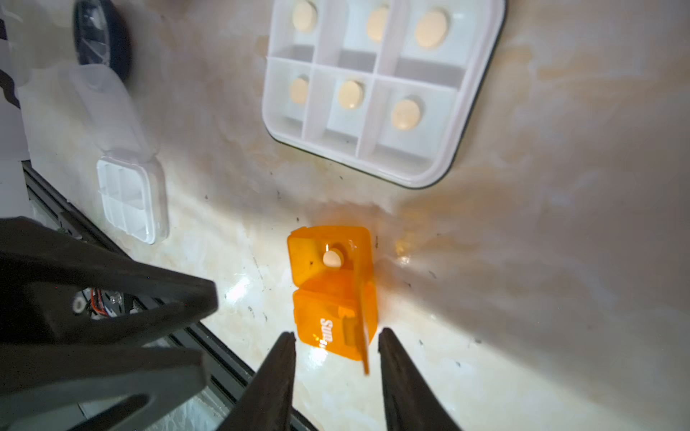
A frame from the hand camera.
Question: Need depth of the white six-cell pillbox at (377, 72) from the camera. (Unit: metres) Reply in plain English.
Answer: The depth of the white six-cell pillbox at (377, 72) is 0.091 metres.

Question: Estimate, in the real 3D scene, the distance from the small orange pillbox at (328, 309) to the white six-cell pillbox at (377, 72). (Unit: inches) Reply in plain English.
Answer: Measured point to point, the small orange pillbox at (328, 309) and the white six-cell pillbox at (377, 72) are 3.9 inches apart.

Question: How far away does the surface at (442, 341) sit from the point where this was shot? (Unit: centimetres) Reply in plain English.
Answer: The surface at (442, 341) sits 11.8 centimetres from the camera.

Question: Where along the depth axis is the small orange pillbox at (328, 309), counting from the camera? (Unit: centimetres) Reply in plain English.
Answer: Relative to the camera, the small orange pillbox at (328, 309) sits at a depth of 11.7 centimetres.

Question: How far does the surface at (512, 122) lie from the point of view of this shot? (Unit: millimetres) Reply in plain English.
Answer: From where the picture was taken, the surface at (512, 122) is about 90 millimetres away.

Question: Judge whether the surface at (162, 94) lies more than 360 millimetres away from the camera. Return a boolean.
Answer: false

